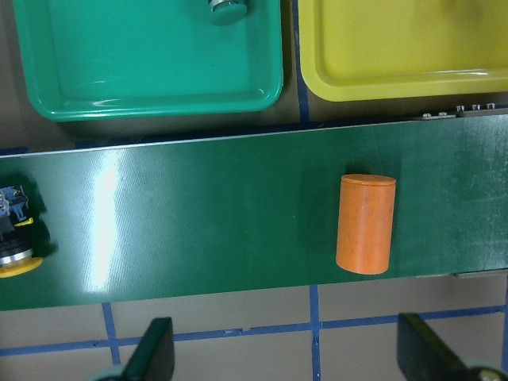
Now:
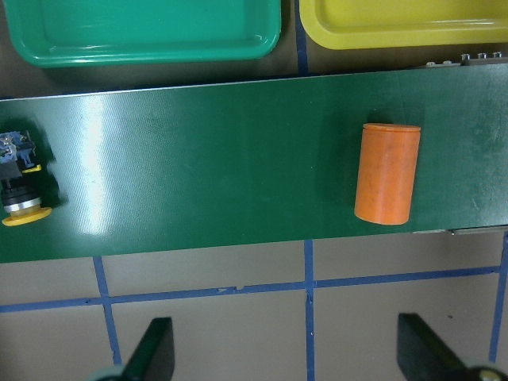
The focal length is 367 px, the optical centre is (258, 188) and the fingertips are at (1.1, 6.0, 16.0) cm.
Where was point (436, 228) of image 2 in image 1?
[434, 274]
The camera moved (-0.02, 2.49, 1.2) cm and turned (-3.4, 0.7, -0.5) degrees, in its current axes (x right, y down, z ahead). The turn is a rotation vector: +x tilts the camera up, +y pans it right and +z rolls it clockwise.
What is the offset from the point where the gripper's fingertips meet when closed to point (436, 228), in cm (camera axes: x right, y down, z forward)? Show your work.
In image 1: (434, 274)
Lens distortion: small
Corrected for the turn = (434, 274) rotated by (3.4, -0.7, 0.5) degrees = (426, 252)
Disparity in y = 252 - 228 = 24 px
Pixels from centre = 252 - 188 = 64 px
Depth = (focal length * move down - pixels from centre * move ahead) / disparity = (367 * 2.49 - 64 * 1.2) / 24 = (913.83 - 76.8) / 24 = 837.03 / 24 = 34.9 cm
Right of the camera = (x - centre x) * depth / focal length = (436 - 258) * 34.9 / 367 = 16.9 cm
Down from the camera = (y - centre y) * depth / focal length = (228 - 188) * 34.9 / 367 = 3.8 cm
Offset = (right, down, depth) - fingertips = (16.9, 3.8, 34.9) - (1.1, 6.0, 16.0) = (15.8, -2.2, 18.9) cm
Between the fingers? no
